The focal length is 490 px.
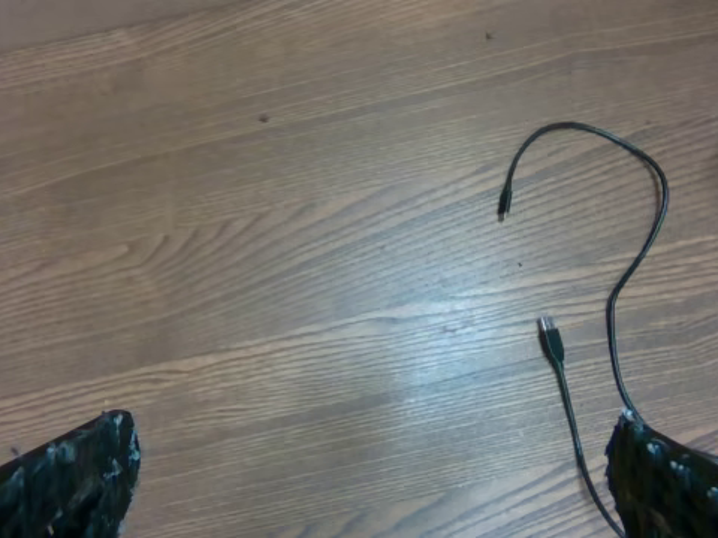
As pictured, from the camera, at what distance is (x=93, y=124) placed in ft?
1.714

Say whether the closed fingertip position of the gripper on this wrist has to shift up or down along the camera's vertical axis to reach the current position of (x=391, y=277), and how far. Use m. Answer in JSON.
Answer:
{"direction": "up", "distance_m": 0.026}

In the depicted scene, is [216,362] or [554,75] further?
[554,75]

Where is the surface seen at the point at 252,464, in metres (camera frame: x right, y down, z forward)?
(-0.092, 0.169, 0.424)

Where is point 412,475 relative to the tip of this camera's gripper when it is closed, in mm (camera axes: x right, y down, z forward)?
(42, 143, 317)

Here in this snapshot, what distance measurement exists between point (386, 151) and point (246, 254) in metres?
0.173

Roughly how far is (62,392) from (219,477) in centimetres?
16.7

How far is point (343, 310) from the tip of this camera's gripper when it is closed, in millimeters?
358

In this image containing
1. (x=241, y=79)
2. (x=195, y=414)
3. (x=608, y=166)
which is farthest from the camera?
(x=241, y=79)

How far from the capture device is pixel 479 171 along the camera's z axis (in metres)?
0.478

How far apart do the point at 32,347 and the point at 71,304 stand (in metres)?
0.051

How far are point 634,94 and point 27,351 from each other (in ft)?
2.128

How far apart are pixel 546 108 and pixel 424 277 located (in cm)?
22.1

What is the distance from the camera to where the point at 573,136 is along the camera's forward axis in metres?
0.481

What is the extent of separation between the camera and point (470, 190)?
1.554 ft

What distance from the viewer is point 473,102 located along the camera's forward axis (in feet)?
1.634

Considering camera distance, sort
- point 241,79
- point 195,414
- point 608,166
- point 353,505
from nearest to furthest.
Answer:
point 353,505 → point 195,414 → point 608,166 → point 241,79

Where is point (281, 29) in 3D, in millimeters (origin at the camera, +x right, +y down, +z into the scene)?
(-84, -264, 537)

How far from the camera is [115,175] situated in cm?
50.5

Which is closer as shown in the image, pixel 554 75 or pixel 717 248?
pixel 717 248

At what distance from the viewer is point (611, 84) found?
0.493 m

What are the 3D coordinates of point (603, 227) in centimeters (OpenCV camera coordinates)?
(23.5, -3.9, 45.5)

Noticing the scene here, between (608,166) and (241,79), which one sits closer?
(608,166)

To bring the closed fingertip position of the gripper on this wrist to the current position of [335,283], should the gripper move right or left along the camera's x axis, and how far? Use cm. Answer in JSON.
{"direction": "left", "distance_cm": 2.5}

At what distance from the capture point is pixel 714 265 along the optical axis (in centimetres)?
43.8

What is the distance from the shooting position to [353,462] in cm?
41.8

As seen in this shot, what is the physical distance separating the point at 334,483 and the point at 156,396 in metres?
0.177
